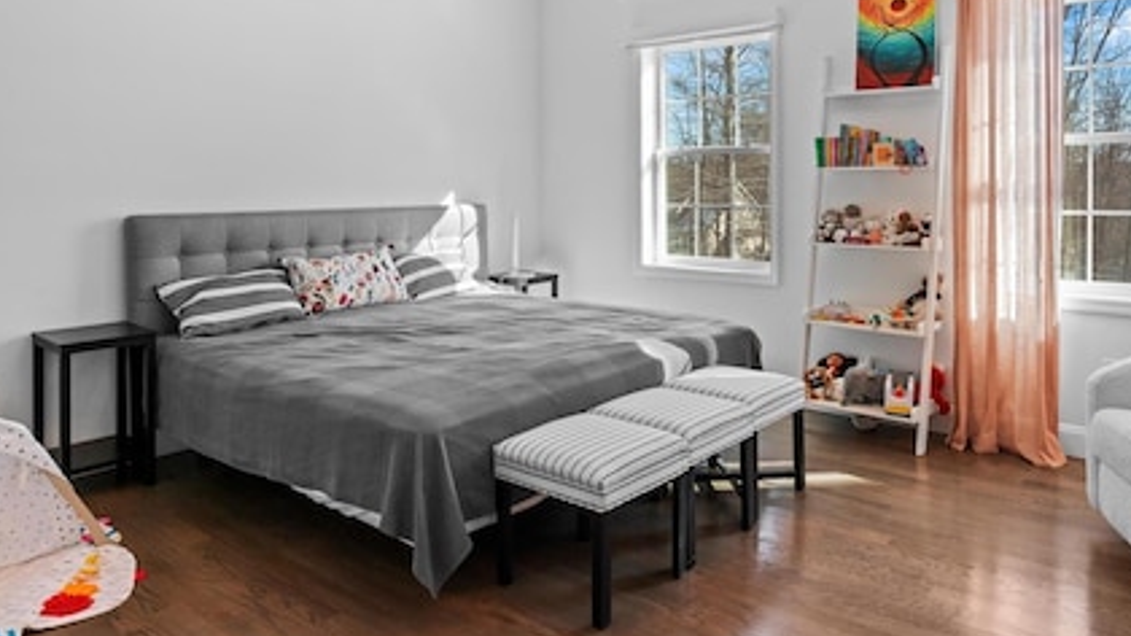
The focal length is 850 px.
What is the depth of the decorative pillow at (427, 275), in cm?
453.5
